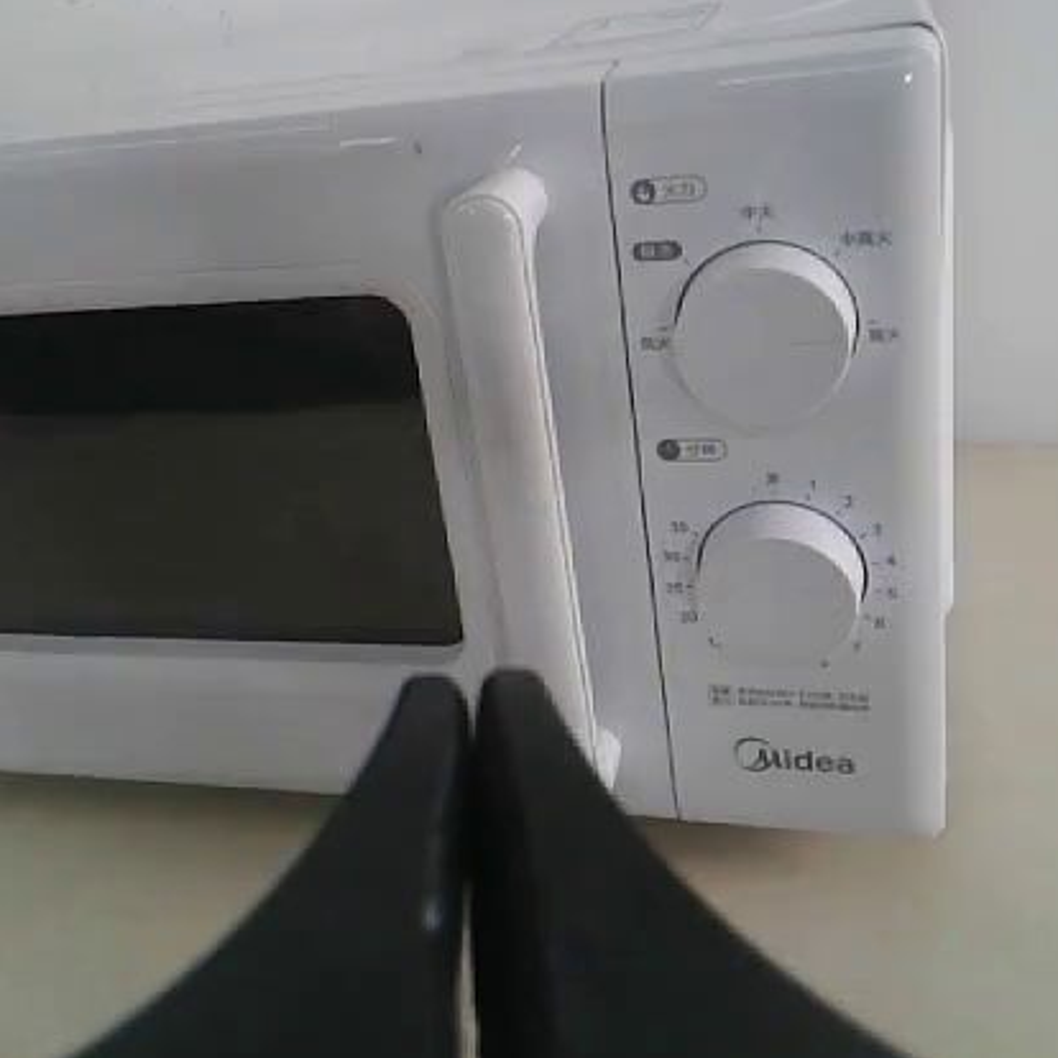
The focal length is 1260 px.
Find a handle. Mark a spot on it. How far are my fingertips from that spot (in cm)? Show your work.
Where the fingertips would meet: at (473, 761), depth: about 12.0 cm
Handle: at (491, 223), depth: about 30.3 cm
Ahead = object depth - fingertip depth = 30.3 - 12.0 = 18.3 cm
Right of the fingertips: about 0.4 cm
Down from the fingertips: about -8.1 cm
Total distance = sqrt(ahead^2 + right^2 + down^2) = sqrt(18.3^2 + 0.4^2 + (-8.1)^2) = 20.0 cm
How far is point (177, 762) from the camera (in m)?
0.454
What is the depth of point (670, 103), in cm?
31.3
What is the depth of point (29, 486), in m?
0.430
